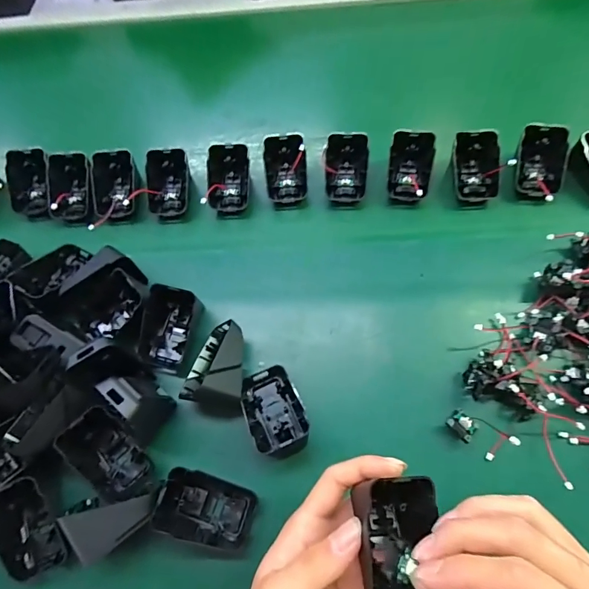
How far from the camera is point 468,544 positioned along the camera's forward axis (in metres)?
0.198

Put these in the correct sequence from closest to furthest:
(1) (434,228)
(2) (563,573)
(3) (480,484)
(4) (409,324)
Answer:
1. (2) (563,573)
2. (3) (480,484)
3. (4) (409,324)
4. (1) (434,228)

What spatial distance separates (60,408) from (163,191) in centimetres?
23.3

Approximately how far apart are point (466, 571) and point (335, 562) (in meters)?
0.069

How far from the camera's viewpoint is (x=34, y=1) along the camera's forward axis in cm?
59.3

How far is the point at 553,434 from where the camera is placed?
1.025ft

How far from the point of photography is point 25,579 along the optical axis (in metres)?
0.288

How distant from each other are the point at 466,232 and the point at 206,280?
26.1 cm

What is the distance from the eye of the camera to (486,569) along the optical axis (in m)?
0.182

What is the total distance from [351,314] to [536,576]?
0.721ft

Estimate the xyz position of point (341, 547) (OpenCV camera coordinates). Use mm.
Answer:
(26, 140, 220)

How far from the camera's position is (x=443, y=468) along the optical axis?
31.1 centimetres

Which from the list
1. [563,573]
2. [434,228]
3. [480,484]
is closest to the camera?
[563,573]

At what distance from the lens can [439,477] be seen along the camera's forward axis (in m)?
0.309

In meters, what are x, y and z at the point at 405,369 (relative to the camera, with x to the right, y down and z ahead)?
(0.095, 0.065, 0.341)

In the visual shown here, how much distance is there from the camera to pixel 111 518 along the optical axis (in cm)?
27.4

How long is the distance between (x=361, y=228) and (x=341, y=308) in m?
0.092

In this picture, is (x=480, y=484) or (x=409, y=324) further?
(x=409, y=324)

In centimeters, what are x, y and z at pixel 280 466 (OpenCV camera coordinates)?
(-1.1, 13.8, 31.8)

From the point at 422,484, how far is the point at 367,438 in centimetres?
10.1

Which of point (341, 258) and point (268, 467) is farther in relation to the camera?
point (341, 258)

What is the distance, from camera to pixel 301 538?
9.50 inches

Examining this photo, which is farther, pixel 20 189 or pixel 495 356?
pixel 20 189
